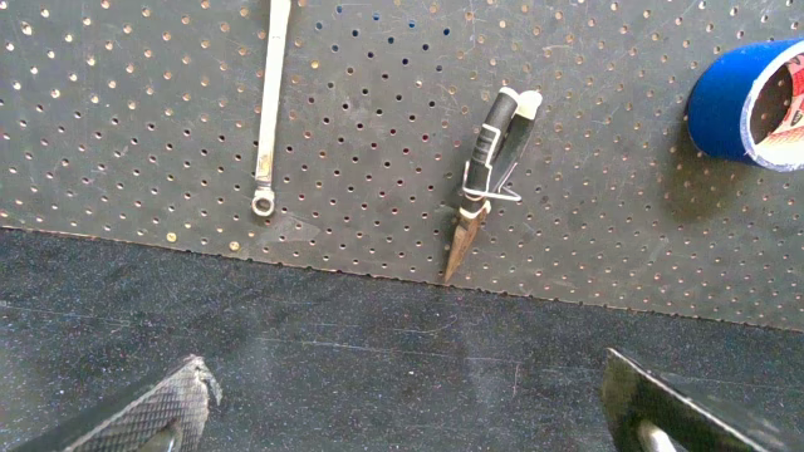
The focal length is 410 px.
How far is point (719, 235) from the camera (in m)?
0.37
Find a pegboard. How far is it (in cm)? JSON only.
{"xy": [651, 227], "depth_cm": 36.2}
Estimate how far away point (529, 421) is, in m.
0.28
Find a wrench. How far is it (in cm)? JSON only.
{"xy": [264, 205], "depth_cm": 34.6}
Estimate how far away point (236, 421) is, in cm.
24.0
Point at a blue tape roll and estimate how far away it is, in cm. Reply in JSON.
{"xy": [733, 80], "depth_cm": 29.0}
